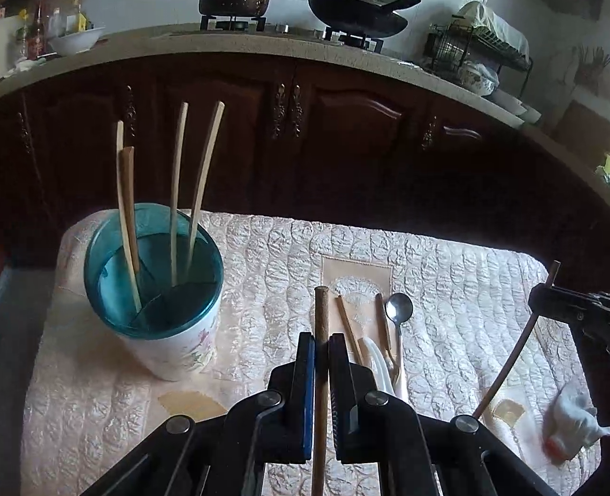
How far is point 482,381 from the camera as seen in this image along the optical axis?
0.308 m

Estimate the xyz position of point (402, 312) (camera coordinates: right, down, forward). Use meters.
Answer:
(0.132, 0.086, 0.373)

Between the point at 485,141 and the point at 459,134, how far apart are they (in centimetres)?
12.3

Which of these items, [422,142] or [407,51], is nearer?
[422,142]

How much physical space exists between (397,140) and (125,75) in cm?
77.6

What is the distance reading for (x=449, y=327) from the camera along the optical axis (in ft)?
1.228

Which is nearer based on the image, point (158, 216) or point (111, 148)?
point (158, 216)

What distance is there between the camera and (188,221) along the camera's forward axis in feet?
0.824

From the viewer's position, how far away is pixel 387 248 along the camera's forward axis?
406 millimetres

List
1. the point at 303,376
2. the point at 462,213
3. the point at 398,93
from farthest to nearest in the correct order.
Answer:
the point at 462,213 > the point at 398,93 > the point at 303,376

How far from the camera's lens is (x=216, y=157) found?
2.492 ft

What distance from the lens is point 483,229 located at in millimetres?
1024

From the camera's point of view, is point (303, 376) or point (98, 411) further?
point (98, 411)

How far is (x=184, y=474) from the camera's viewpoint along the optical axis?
0.049 m

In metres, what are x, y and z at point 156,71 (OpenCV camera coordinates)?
(-0.367, -0.441, 0.557)

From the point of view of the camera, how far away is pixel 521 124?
2.485ft

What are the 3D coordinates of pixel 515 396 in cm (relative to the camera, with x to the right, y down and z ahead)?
(29.3, 20.1, 28.9)

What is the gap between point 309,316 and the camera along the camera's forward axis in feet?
1.154

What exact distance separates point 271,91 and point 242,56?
123 mm

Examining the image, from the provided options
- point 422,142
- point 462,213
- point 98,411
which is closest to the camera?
point 98,411

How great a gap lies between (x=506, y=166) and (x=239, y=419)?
3.835 feet

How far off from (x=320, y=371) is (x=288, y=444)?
0.158ft

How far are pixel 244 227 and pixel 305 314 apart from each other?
0.448 ft
